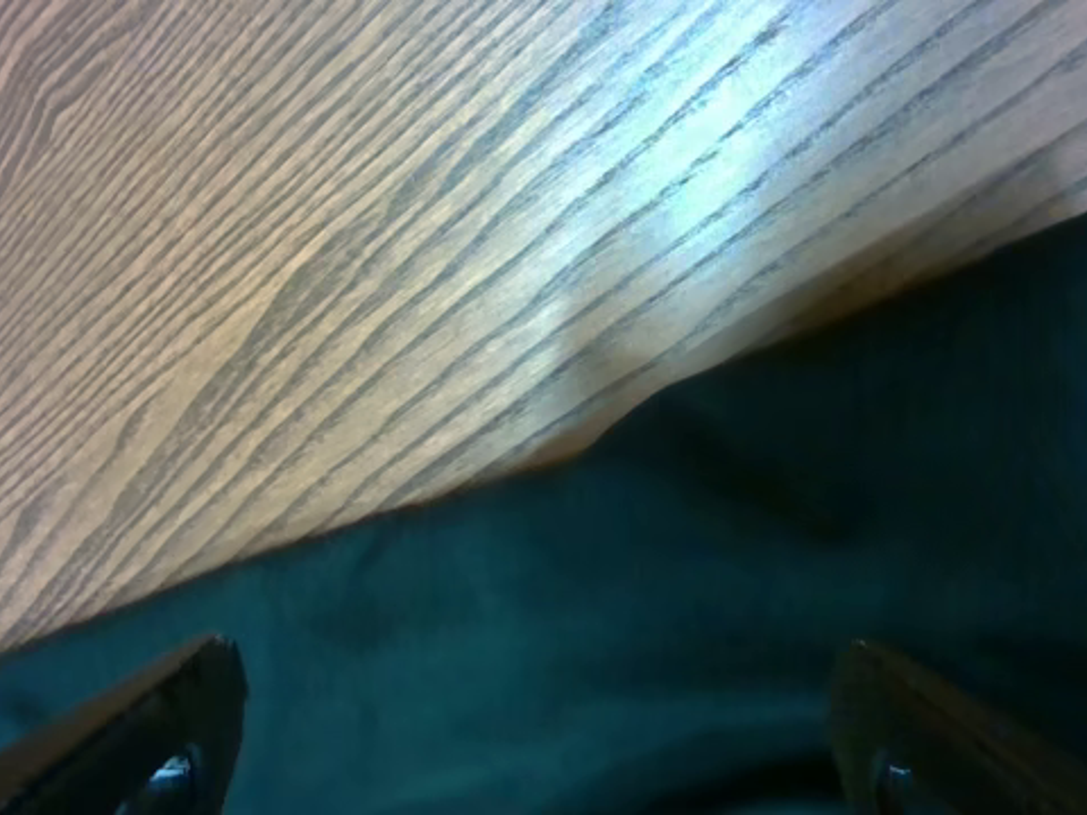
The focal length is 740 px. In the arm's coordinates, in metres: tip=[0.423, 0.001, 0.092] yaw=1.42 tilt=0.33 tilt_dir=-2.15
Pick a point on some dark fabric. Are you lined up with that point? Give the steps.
Dark fabric: pixel (945, 483)
Going straight down, the gripper lands at: (650, 445)
Gap right in the picture: about 0.064 m
Gap up in the picture: about 0.000 m
Picture right, in the arm's axes = (cos(yaw), sin(yaw)) = (cos(1.42), sin(1.42)) = (0.150, 0.989)
Picture up, in the arm's axes = (-sin(yaw), cos(yaw)) = (-0.989, 0.150)
Move = gap right * picture right + gap up * picture up = 0.064 * (0.150, 0.989) + 0.000 * (-0.989, 0.150) = (0.010, 0.063) m
Target = tip + move = (0.423, 0.001) + (0.010, 0.063) = (0.433, 0.064) m
Distance to move = sqrt(0.010^2 + 0.063^2) = 0.064 m
Lined up (within 0.02 m)? 0.064 >= 0.02, so no
